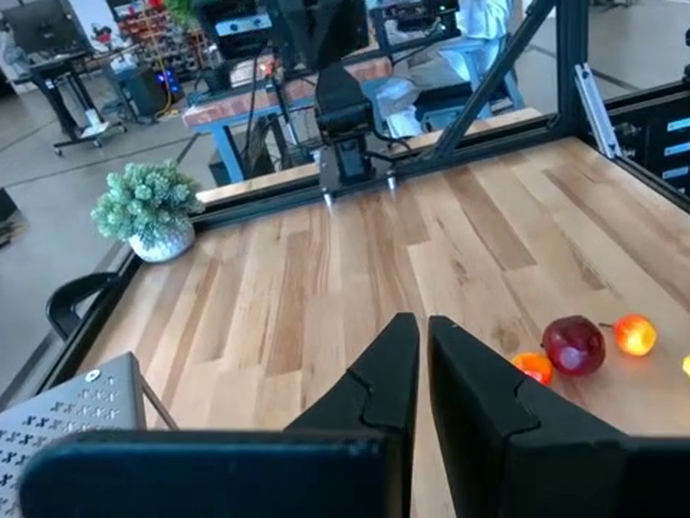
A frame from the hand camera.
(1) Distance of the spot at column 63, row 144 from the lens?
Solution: Roughly 546 centimeters
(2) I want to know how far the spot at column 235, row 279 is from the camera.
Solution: Roughly 64 centimeters
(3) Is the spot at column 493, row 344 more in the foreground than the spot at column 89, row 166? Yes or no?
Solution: Yes
